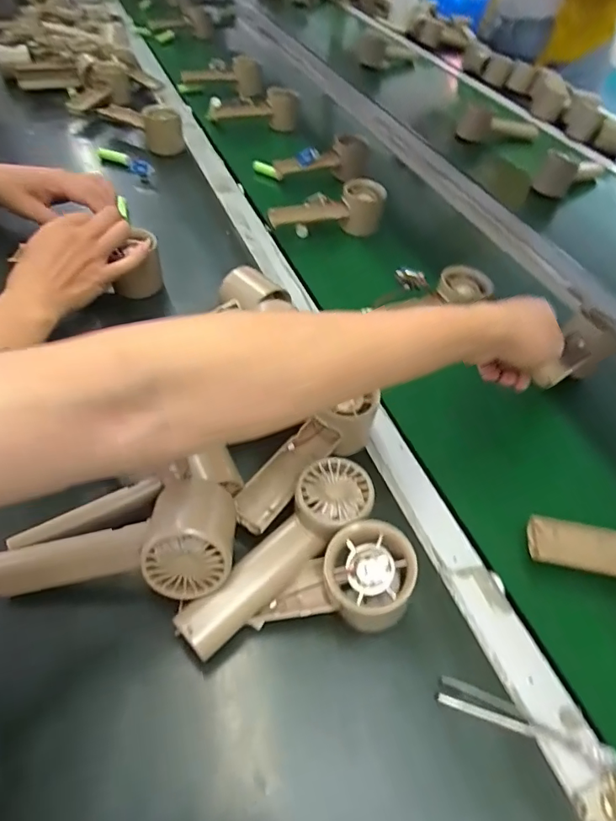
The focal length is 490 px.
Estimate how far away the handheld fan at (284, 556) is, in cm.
33.9
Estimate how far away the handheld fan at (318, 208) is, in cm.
66.3
